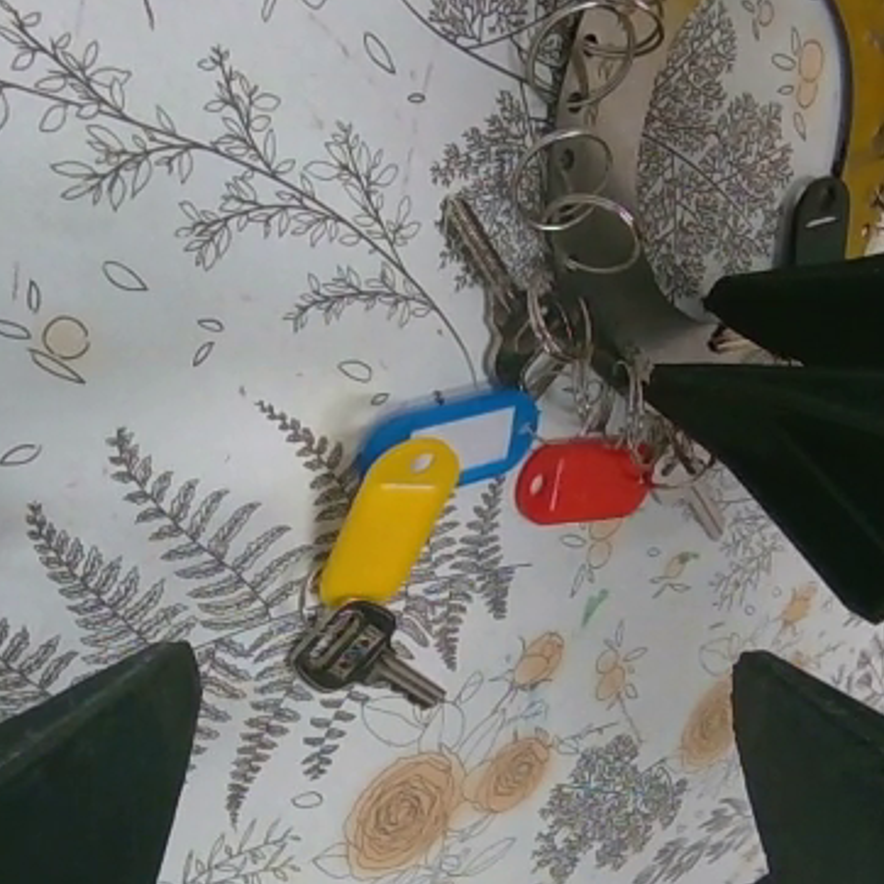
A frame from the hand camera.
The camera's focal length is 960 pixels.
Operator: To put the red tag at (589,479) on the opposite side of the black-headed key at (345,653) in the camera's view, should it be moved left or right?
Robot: left
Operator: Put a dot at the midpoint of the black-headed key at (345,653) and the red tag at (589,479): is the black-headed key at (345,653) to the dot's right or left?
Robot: left
